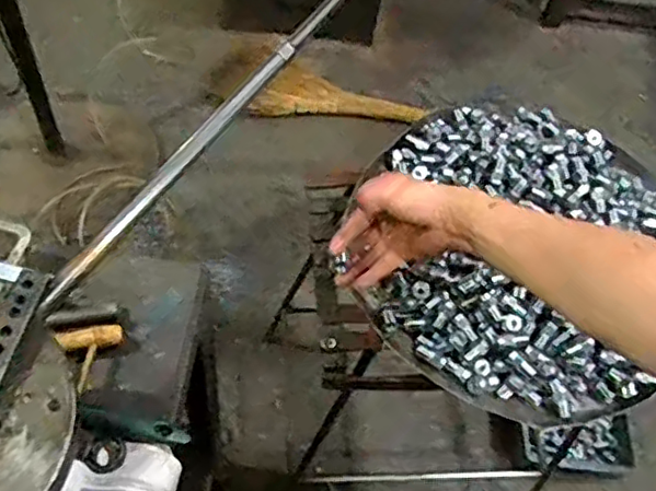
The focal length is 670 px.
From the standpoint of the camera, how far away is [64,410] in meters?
0.416

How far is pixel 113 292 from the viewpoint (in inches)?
24.35

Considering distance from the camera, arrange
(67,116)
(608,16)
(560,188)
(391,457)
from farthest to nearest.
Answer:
(608,16), (67,116), (391,457), (560,188)

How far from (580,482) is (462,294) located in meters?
0.810

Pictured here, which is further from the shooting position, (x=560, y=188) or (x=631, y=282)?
(x=560, y=188)

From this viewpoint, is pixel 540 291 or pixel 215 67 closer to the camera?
pixel 540 291

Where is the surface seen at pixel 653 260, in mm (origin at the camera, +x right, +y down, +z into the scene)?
(200, 9, 422)

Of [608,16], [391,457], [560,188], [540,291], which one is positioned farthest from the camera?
[608,16]

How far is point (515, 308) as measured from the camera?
0.650 metres

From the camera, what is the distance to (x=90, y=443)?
52.5 cm

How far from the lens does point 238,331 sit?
1.425m

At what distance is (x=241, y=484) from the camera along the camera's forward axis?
1218mm

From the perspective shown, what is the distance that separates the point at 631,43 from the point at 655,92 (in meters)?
0.181

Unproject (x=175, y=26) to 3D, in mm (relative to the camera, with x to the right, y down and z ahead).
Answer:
(-409, -588, 1772)

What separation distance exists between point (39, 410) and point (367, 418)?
3.133ft

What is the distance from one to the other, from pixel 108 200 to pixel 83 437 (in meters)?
0.972

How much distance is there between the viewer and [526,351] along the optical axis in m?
0.657

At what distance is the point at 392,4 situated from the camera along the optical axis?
2.209 m

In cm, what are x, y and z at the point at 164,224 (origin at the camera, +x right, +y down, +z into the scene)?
(-36.9, -4.7, 148.7)

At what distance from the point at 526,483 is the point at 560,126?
75.5 centimetres

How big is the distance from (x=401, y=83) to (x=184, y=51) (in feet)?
2.041

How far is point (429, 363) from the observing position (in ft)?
2.154

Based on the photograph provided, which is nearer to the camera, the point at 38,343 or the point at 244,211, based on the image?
the point at 38,343
